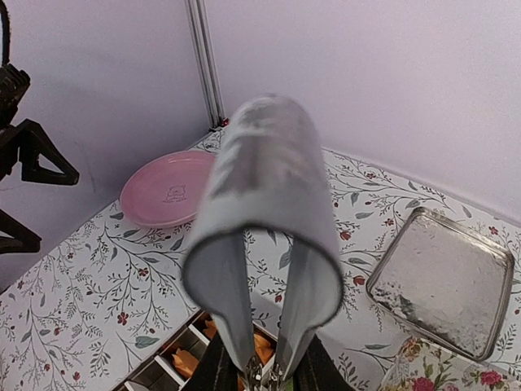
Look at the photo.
Q: Is the part of the pink plate located at x=161, y=195 lost if only the left half of the frame is kept? Format: JSON
A: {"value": "no"}
Q: I want a half-size crop that includes the shallow metal tray located at x=478, y=243. Which half do I discard, right or left? Format: JSON
A: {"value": "left"}
Q: If the camera had to dodge the pink plate located at x=161, y=195, which way should it dodge, right or left? Format: JSON
A: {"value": "right"}
